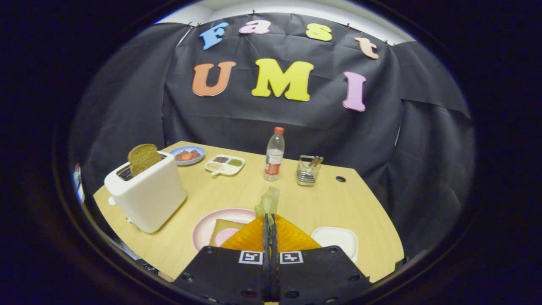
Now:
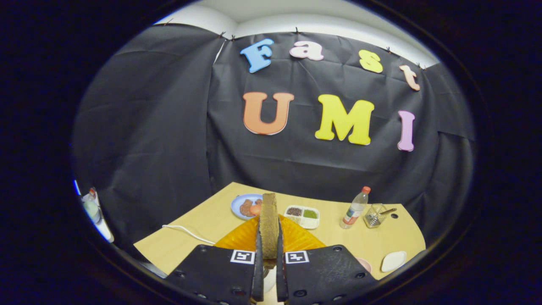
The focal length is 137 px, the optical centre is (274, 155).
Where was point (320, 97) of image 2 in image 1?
[257, 61]
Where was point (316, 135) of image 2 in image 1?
[253, 93]
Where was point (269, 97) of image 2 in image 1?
[215, 66]
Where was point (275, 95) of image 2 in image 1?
[220, 64]
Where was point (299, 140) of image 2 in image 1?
[238, 99]
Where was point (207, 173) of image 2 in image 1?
[162, 136]
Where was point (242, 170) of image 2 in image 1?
[190, 129]
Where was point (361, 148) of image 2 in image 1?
[300, 105]
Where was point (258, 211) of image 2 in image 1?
[187, 158]
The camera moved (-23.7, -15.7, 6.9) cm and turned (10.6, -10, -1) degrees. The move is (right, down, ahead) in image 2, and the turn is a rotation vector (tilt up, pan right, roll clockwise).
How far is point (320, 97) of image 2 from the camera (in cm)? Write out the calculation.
Same point in image 1: (257, 61)
Lens distortion: too large to triangulate
Estimated depth ≈ 70.9 cm
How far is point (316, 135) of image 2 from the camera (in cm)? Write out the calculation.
Same point in image 1: (253, 93)
Lens distortion: too large to triangulate
Estimated depth ≈ 75.4 cm
